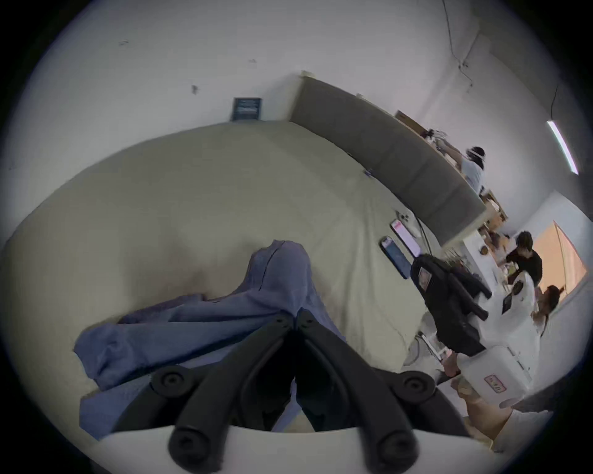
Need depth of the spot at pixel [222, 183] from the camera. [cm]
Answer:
44.1 centimetres from the camera.
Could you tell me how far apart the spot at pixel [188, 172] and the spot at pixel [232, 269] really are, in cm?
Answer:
About 33.7 centimetres apart.
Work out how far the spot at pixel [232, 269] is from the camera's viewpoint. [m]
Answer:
Looks like 0.320 metres.
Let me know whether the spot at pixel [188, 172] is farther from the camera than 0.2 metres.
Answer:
Yep.
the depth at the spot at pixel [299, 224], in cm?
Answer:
44.1 centimetres from the camera.
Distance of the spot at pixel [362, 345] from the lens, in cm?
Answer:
Roughly 31.4 centimetres from the viewpoint.
